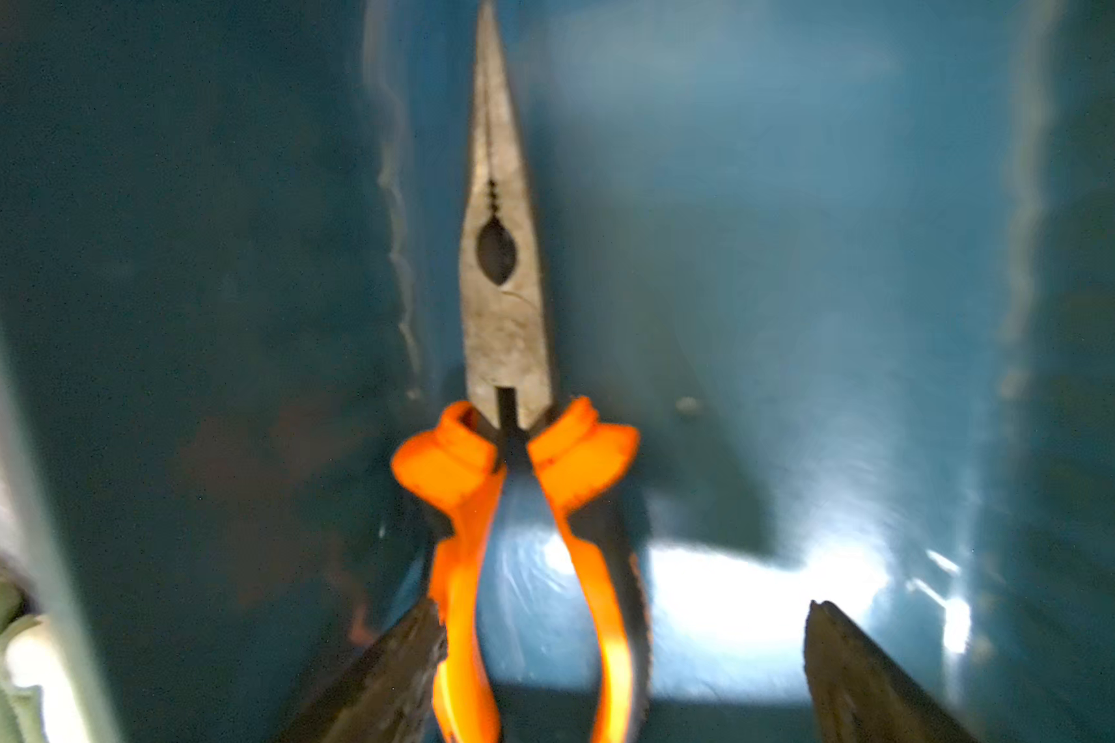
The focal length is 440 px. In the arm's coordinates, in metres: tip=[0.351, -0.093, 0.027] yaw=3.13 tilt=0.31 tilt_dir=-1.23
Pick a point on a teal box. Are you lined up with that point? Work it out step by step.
Teal box: at (767, 304)
Going straight down, the gripper lands at: (617, 619)
Gap right in the picture ≈ 0.032 m
Gap up in the picture ≈ 0.064 m
Picture right, in the arm's axes = (cos(yaw), sin(yaw)) = (cos(3.13), sin(3.13)) = (-1.000, 0.012)
Picture up, in the arm's axes = (-sin(yaw), cos(yaw)) = (-0.012, -1.000)
Move = gap right × picture right + gap up × picture up = 0.032 × (-1.000, 0.012) + 0.064 × (-0.012, -1.000) = (-0.033, -0.064) m
New position = tip + move = (0.351, -0.093) + (-0.033, -0.064) = (0.318, -0.157) m
Distance to move = √((-0.033)² + (-0.064)²) = 0.072 m
Lined up (within 0.02 m)? 0.072 ≥ 0.02, so no
